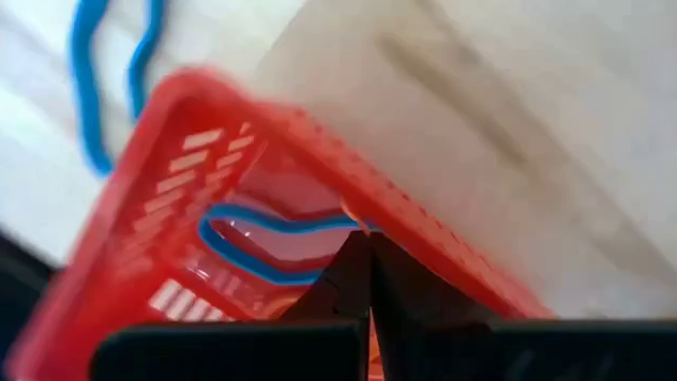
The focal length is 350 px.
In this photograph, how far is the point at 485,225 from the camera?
123mm

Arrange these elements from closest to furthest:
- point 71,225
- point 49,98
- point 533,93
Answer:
point 533,93 → point 49,98 → point 71,225

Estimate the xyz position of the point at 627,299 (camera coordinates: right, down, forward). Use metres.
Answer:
(0.107, 0.040, 0.127)

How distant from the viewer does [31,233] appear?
6.02 inches

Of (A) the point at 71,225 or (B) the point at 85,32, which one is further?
(A) the point at 71,225

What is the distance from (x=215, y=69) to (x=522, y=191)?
10.9 cm

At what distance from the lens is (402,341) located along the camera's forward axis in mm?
70

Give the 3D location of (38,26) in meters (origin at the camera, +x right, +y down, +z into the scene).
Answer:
(-0.099, -0.054, 0.114)

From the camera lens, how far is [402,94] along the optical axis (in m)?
0.108

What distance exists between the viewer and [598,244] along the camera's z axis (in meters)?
0.120

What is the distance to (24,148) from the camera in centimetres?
13.4

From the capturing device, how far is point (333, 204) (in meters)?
0.124

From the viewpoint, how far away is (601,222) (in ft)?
0.383

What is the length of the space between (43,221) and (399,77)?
159mm

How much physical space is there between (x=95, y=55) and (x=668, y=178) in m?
0.190

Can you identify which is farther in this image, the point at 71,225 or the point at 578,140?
the point at 71,225

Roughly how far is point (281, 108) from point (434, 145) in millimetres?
52

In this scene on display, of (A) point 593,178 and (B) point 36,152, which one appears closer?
(A) point 593,178

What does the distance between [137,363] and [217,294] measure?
0.392 ft

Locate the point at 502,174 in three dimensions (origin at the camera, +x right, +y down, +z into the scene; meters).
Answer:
(0.054, -0.005, 0.115)

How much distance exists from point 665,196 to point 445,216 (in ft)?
0.226

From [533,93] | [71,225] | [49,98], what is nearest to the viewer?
[533,93]

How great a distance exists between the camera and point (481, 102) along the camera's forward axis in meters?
0.106
